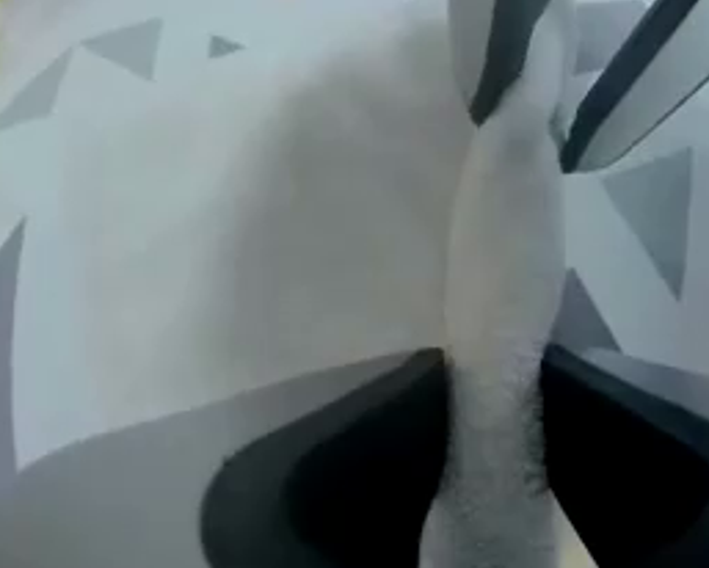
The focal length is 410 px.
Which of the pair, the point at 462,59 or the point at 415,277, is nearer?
the point at 462,59

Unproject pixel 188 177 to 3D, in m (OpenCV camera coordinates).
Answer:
(-0.069, -0.040, 0.172)

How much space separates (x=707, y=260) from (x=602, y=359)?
86 mm

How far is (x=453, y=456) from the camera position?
0.113 m

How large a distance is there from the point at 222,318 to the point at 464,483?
3.58 inches

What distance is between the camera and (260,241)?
157 mm

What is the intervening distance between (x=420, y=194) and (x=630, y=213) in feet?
0.277

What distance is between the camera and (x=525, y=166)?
11.1 cm

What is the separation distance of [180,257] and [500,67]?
0.132m

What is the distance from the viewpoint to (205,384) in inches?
5.62

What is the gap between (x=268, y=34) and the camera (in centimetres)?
20.0

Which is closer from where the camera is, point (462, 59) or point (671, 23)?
point (671, 23)

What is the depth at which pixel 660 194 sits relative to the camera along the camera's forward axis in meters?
0.137

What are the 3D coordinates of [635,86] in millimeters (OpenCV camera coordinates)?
(77, -52, 88)

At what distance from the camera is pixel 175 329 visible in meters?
0.151

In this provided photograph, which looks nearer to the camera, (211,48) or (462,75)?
(462,75)

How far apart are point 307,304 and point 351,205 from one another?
0.040 m

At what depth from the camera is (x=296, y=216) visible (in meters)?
0.159

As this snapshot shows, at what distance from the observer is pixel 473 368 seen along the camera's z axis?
0.111 m

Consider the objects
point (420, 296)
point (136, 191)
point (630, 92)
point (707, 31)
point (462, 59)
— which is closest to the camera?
point (707, 31)

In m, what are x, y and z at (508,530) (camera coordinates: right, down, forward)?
(0.037, 0.070, 0.108)

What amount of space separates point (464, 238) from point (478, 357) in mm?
33

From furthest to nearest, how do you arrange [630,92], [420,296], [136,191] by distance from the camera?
[136,191], [420,296], [630,92]
